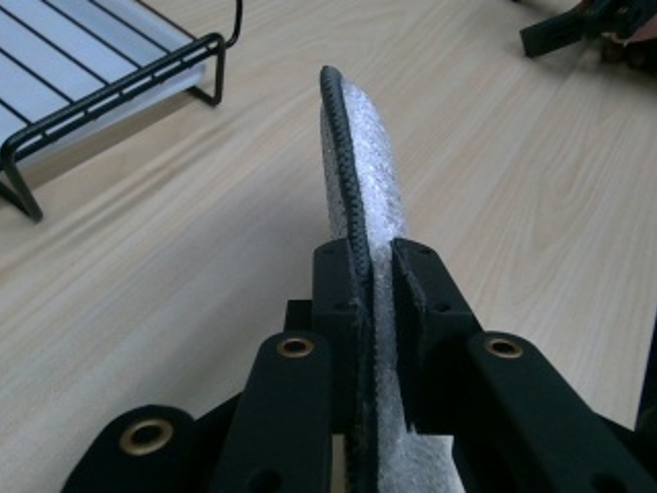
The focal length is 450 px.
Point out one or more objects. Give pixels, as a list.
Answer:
- insole [356, 155]

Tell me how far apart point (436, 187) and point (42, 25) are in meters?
0.21

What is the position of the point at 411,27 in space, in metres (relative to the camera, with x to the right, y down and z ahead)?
(0.064, -0.168, 0.342)

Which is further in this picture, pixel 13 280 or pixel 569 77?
pixel 569 77

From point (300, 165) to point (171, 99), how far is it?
0.257ft

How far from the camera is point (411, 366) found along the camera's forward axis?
8.2cm

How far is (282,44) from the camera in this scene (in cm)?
29.1

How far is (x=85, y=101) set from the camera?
0.16 meters

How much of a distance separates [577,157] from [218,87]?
0.23 meters

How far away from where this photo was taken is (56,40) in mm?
198

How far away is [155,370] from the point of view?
16.2cm

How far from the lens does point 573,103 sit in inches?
13.14

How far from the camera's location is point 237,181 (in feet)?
0.72

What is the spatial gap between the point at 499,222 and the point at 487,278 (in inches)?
1.59

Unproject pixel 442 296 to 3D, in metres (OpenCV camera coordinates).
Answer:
(0.021, 0.009, 0.082)

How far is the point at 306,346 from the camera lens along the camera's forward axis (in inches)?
2.84

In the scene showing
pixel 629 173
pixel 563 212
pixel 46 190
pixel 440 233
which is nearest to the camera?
pixel 46 190

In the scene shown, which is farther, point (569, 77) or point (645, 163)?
point (569, 77)
